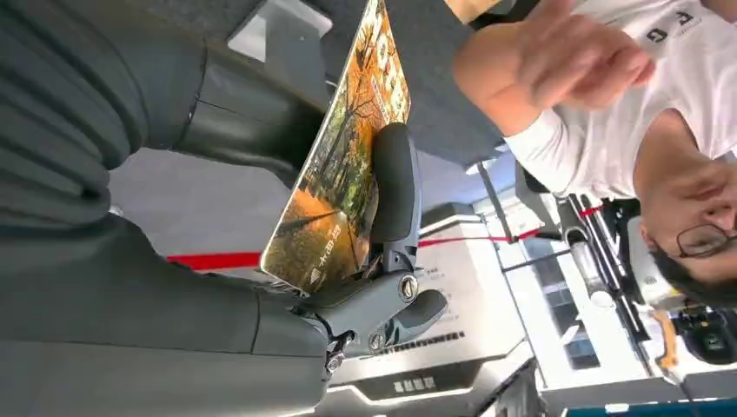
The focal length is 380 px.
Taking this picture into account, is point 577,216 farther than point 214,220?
No

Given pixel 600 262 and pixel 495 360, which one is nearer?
pixel 600 262

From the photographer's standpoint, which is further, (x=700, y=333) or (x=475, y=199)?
(x=475, y=199)

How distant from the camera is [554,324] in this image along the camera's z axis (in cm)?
513.3

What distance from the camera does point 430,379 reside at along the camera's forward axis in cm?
533.1

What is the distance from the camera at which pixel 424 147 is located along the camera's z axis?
3213 mm

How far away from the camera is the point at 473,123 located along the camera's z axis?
3061 millimetres

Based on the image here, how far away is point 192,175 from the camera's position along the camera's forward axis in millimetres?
2527

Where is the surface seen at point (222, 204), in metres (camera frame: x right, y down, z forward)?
(-1.235, -0.056, 3.154)

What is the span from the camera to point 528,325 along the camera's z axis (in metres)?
5.292

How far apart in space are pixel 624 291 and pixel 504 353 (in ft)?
12.103

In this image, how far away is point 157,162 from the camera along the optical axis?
7.271 ft

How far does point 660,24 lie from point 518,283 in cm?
519.6

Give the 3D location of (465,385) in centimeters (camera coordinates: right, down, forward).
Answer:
(130.6, 236.2, 507.0)

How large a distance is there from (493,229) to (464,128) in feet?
9.644

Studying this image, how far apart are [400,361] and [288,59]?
5172 mm

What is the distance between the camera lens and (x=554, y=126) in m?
0.681
